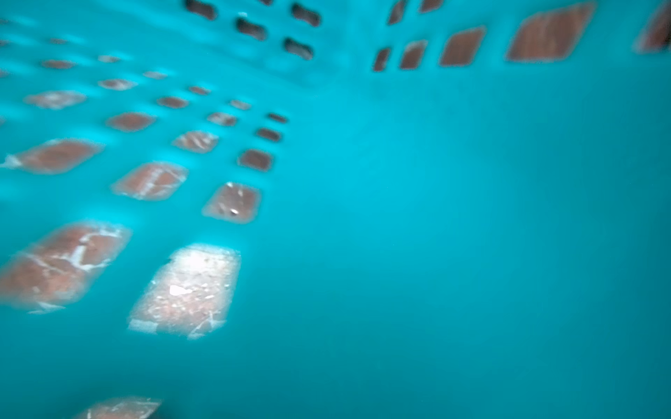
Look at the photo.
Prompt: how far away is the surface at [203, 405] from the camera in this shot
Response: about 4 cm

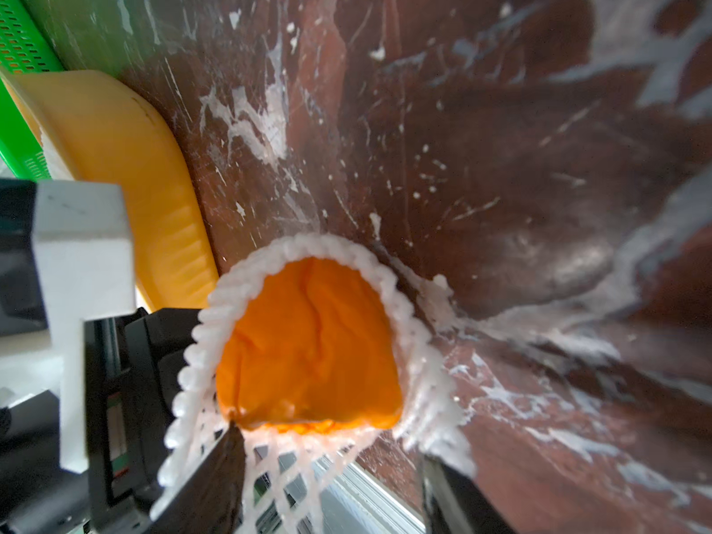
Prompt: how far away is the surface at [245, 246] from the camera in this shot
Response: about 20 cm

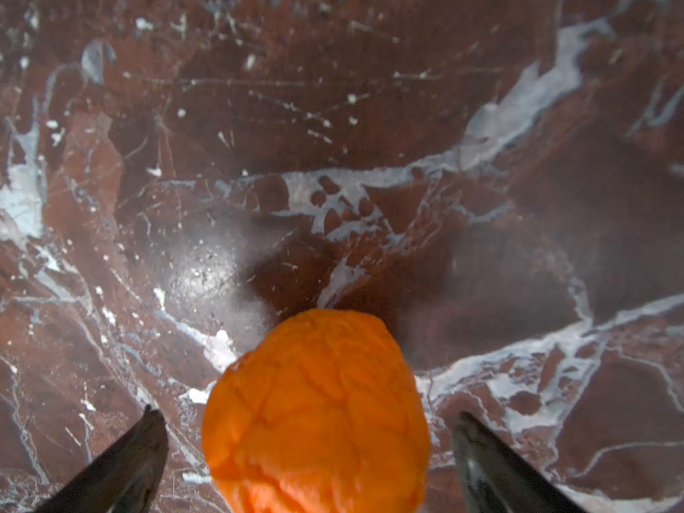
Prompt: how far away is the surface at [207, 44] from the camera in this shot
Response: about 8 cm

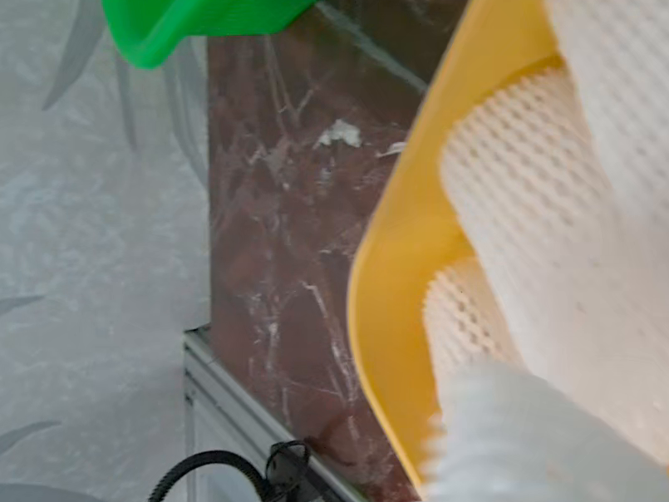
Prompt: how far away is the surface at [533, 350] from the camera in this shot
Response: about 18 cm

